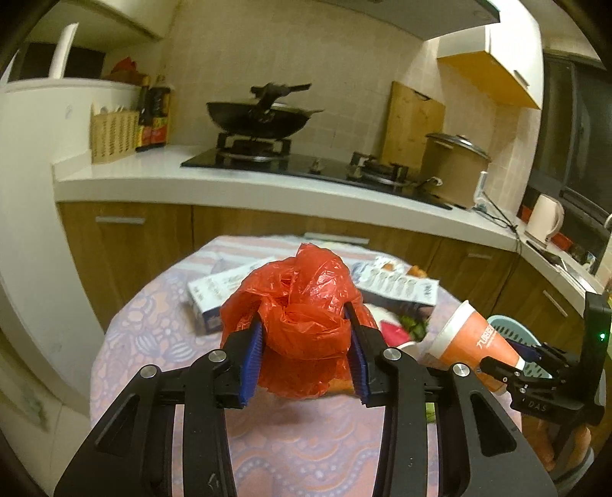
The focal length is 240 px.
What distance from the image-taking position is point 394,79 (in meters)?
0.782

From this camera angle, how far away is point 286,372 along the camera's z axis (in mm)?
105

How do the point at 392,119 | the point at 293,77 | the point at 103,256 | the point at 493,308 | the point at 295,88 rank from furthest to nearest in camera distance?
the point at 392,119
the point at 293,77
the point at 493,308
the point at 295,88
the point at 103,256

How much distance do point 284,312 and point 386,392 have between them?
54 mm

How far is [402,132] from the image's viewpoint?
0.876 m

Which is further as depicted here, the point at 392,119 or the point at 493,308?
the point at 392,119

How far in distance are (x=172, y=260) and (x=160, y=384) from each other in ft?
1.514

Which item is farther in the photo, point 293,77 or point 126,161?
point 293,77

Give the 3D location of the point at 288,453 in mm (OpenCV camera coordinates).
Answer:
(-15, 170, 145)

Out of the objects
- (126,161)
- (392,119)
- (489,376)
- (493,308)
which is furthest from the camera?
(392,119)

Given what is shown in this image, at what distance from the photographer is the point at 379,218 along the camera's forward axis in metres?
0.466

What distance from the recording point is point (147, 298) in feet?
0.817

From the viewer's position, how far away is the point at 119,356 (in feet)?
0.565

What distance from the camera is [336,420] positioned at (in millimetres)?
181

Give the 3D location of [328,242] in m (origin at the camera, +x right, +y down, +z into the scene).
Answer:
(0.045, -0.022, 0.473)

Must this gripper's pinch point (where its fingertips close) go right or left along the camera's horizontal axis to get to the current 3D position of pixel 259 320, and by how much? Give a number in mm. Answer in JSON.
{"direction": "left", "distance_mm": 20}

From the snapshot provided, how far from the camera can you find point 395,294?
0.288m

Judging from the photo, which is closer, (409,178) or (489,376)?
(489,376)

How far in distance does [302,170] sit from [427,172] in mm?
495

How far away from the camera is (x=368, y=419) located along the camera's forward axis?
18.5 cm

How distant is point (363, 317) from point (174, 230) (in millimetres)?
438

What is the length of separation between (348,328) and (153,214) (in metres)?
0.452

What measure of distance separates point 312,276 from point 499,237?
76.0 centimetres

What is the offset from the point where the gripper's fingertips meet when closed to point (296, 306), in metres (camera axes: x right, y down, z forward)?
(-0.004, -0.012, -0.032)

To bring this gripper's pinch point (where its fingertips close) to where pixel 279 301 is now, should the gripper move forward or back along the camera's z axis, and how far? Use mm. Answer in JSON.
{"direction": "back", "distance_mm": 24}

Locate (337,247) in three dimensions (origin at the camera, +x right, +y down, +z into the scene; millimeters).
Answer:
(63, -12, 462)

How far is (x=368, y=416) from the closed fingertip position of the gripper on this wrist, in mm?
154
